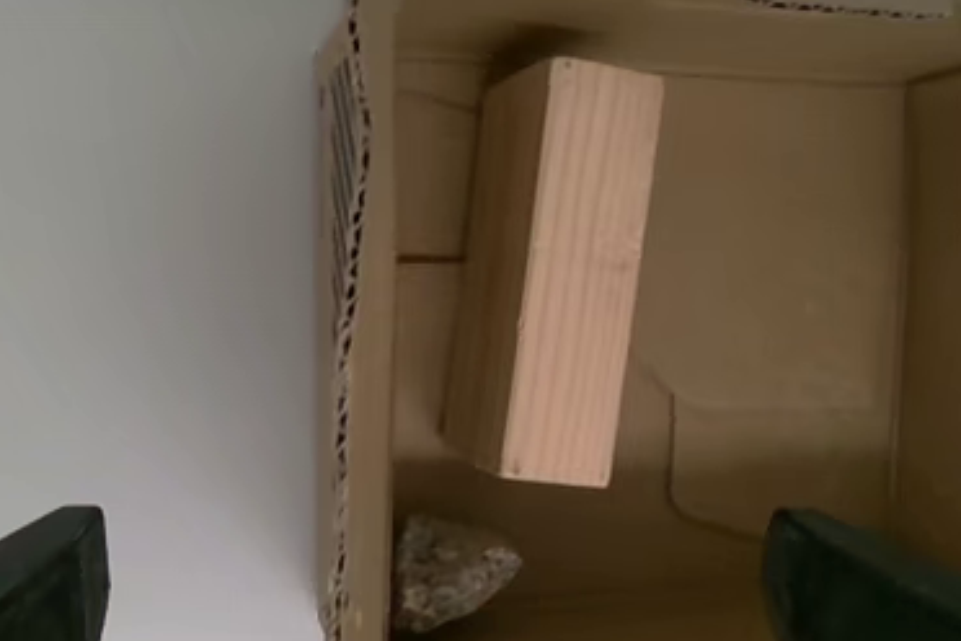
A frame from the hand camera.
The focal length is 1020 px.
I'm curious how long the wooden block at <567, 130> is. In centimetres, please. Roughly is fine. Return JSON.
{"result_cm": 12}
What's the straight distance from the rock at <453, 567> over to the wooden block at <567, 130>? In centimetres, please. Roughly is fine. Return JSON.
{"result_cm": 14}
